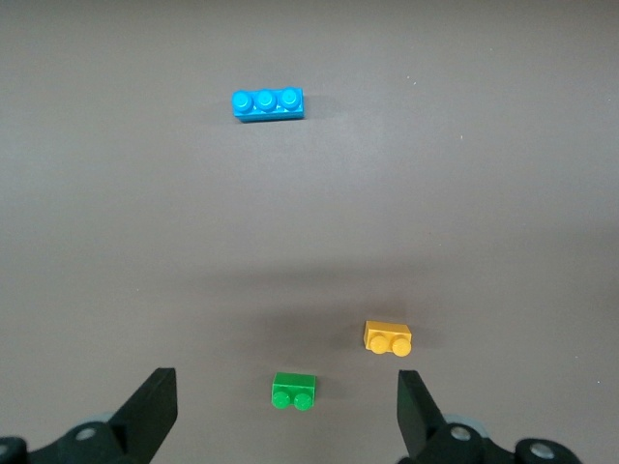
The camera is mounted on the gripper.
[request] To make the blue three-stud brick @ [267, 103]'s bounding box enclose the yellow block @ [383, 337] as well, do you extend it on the right or left side?
[reply] Right.
[request] If the picture were mirrored top-to-bottom, would the blue three-stud brick @ [267, 103] then sit nearer the top edge than the yellow block @ [383, 337]?
[reply] No.
[request] A tool is carried from the yellow block @ [383, 337] straight over to the blue three-stud brick @ [267, 103]. Does it head left or right in the picture?
[reply] Left.
